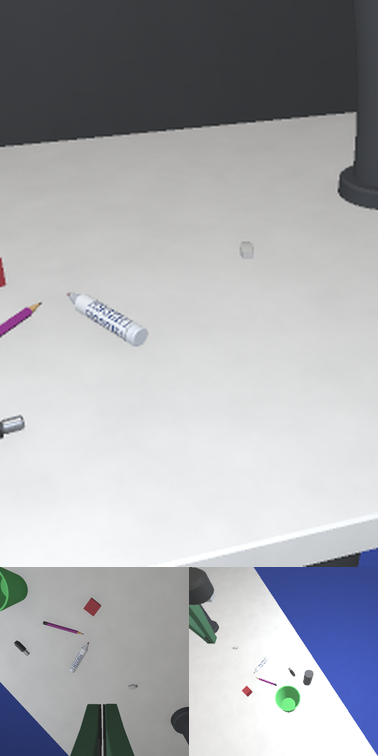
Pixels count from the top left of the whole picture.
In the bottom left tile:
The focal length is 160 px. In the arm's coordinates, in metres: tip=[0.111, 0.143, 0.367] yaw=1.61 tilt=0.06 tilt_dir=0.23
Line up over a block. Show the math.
Block: at (92, 606)
Going straight down, the gripper lands at: (100, 623)
Offset right in the picture ~ -0.015 m
Offset up in the picture ~ 0.041 m
Picture right, in the arm's axes = (cos(yaw), sin(yaw)) = (cos(1.61), sin(1.61)) = (-0.039, 0.999)
Picture up, in the arm's axes = (-sin(yaw), cos(yaw)) = (-0.999, -0.039)
Move = offset right * picture right + offset up * picture up = -0.015 * (-0.039, 0.999) + 0.041 * (-0.999, -0.039) = (-0.040, -0.017) m
New position = tip + move = (0.111, 0.143) + (-0.040, -0.017) = (0.071, 0.126) m
Distance to move = sqrt((-0.040)**2 + (-0.017)**2) = 0.043 m
Lined up to begin with (within 0.02 m)? 0.043 >= 0.02, so no
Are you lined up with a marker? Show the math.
Marker: at (79, 658)
Going straight down, the gripper lands at: (100, 623)
Offset right in the picture ~ -0.053 m
Offset up in the picture ~ -0.081 m
Picture right, in the arm's axes = (cos(yaw), sin(yaw)) = (cos(1.61), sin(1.61)) = (-0.039, 0.999)
Picture up, in the arm's axes = (-sin(yaw), cos(yaw)) = (-0.999, -0.039)
Move = offset right * picture right + offset up * picture up = -0.053 * (-0.039, 0.999) + (-0.081) * (-0.999, -0.039) = (0.083, -0.050) m
New position = tip + move = (0.111, 0.143) + (0.083, -0.050) = (0.194, 0.093) m
Distance to move = sqrt(0.083**2 + (-0.050)**2) = 0.097 m
Lined up (within 0.02 m)? 0.097 >= 0.02, so no
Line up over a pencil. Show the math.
Pencil: at (61, 628)
Going straight down, the gripper lands at: (100, 623)
Offset right in the picture ~ -0.089 m
Offset up in the picture ~ -0.008 m
Picture right, in the arm's axes = (cos(yaw), sin(yaw)) = (cos(1.61), sin(1.61)) = (-0.039, 0.999)
Picture up, in the arm's axes = (-sin(yaw), cos(yaw)) = (-0.999, -0.039)
Move = offset right * picture right + offset up * picture up = -0.089 * (-0.039, 0.999) + (-0.008) * (-0.999, -0.039) = (0.011, -0.089) m
New position = tip + move = (0.111, 0.143) + (0.011, -0.089) = (0.122, 0.054) m
Distance to move = sqrt(0.011**2 + (-0.089)**2) = 0.090 m
Lined up to begin with (within 0.02 m)? 0.090 >= 0.02, so no
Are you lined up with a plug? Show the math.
Plug: at (132, 686)
Going straight down, the gripper lands at: (100, 623)
Offset right in the picture ~ 0.083 m
Offset up in the picture ~ -0.171 m
Picture right, in the arm's axes = (cos(yaw), sin(yaw)) = (cos(1.61), sin(1.61)) = (-0.039, 0.999)
Picture up, in the arm's axes = (-sin(yaw), cos(yaw)) = (-0.999, -0.039)
Move = offset right * picture right + offset up * picture up = 0.083 * (-0.039, 0.999) + (-0.171) * (-0.999, -0.039) = (0.168, 0.090) m
New position = tip + move = (0.111, 0.143) + (0.168, 0.090) = (0.279, 0.233) m
Distance to move = sqrt(0.168**2 + 0.090**2) = 0.191 m
Lined up (within 0.02 m)? 0.191 >= 0.02, so no
